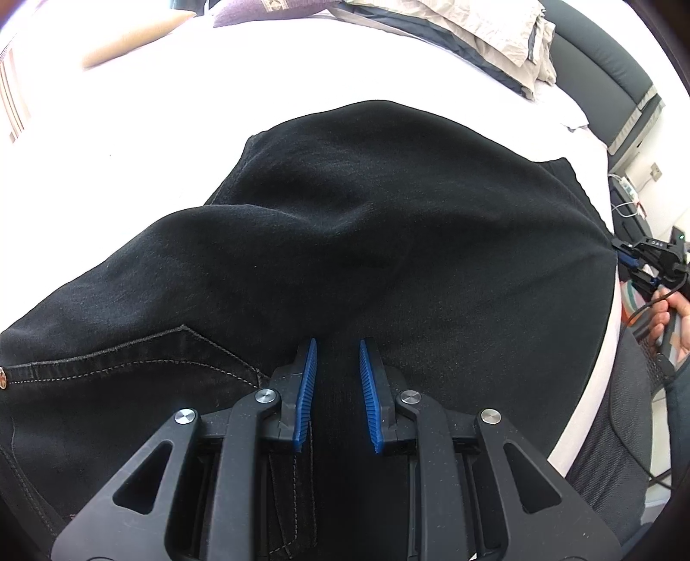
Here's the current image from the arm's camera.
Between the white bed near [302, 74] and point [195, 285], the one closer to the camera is point [195, 285].
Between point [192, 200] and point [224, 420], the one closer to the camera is point [224, 420].
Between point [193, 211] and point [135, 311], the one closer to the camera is point [135, 311].
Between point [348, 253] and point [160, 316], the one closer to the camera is point [160, 316].
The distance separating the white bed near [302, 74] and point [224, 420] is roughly 39 centimetres.
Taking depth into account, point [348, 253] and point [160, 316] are 9 centimetres apart.
